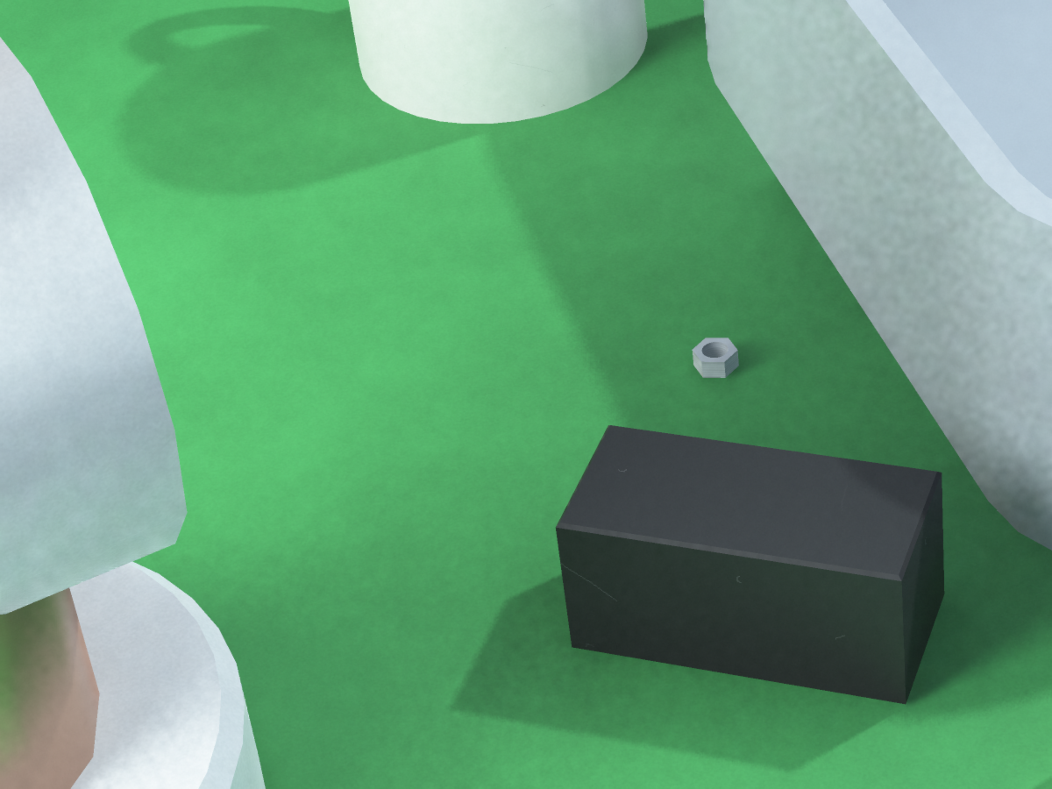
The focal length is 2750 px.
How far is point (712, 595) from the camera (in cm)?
57.4
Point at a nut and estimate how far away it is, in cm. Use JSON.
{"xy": [715, 357], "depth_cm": 67.5}
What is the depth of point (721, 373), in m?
0.667
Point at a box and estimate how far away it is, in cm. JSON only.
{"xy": [754, 561], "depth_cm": 56.3}
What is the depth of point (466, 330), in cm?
69.5
